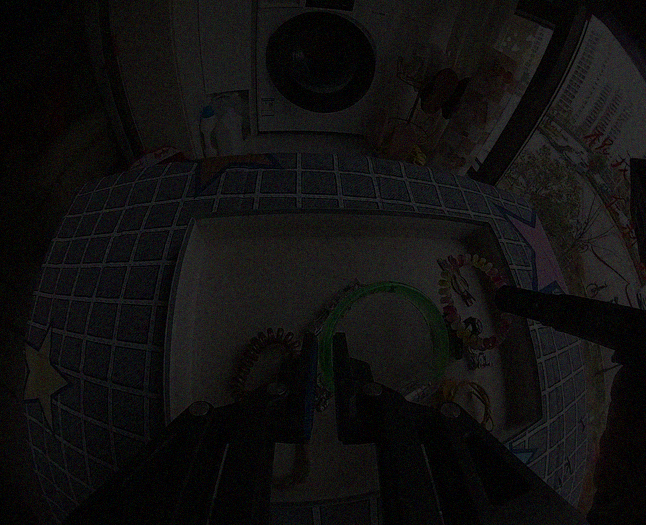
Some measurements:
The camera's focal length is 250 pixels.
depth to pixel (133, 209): 21.7 cm
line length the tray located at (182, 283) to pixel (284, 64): 111.1 cm
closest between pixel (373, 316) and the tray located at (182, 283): the tray located at (182, 283)
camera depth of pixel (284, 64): 77.8 cm
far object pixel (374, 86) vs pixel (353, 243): pixel (374, 86)
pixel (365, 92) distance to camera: 77.5 cm
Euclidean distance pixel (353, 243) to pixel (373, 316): 7.0 cm
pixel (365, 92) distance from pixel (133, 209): 93.5 cm
